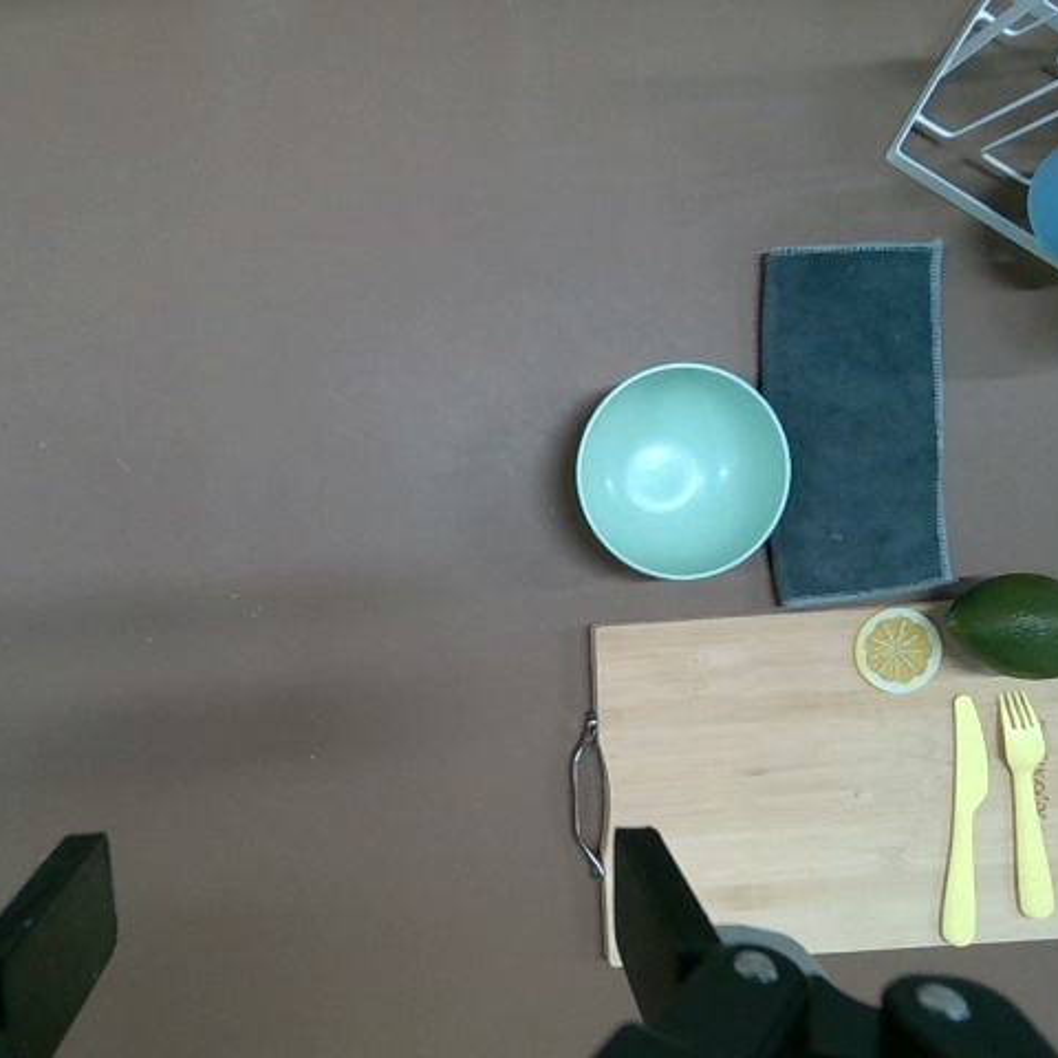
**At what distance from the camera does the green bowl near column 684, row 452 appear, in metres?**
0.563

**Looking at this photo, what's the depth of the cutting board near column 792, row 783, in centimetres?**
57.5

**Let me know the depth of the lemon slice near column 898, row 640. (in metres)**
0.569

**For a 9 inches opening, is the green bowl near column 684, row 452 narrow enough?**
Yes

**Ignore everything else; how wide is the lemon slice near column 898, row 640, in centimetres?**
5.8

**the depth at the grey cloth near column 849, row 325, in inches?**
22.4

